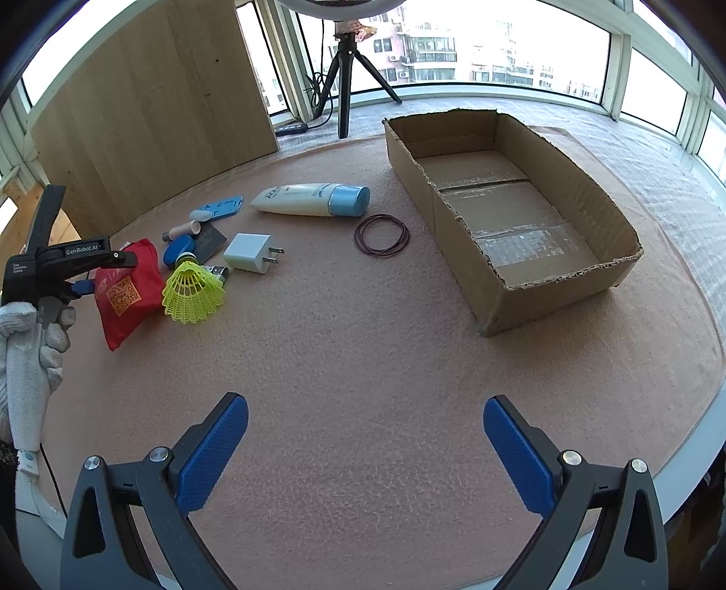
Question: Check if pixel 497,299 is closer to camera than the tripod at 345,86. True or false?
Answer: true

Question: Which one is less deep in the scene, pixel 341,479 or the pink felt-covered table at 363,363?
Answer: For pixel 341,479 versus the pink felt-covered table at 363,363, closer to the camera is pixel 341,479.

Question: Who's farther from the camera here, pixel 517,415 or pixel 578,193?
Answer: Depth comparison of pixel 517,415 and pixel 578,193: the farther is pixel 578,193.

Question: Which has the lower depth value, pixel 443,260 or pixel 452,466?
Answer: Between pixel 443,260 and pixel 452,466, the one that comes first in depth is pixel 452,466.

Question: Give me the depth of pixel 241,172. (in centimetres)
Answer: The distance between the lens and pixel 241,172 is 39 cm.

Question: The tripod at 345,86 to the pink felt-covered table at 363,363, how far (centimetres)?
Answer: Going straight from the tripod at 345,86 to the pink felt-covered table at 363,363 covers 42 cm.

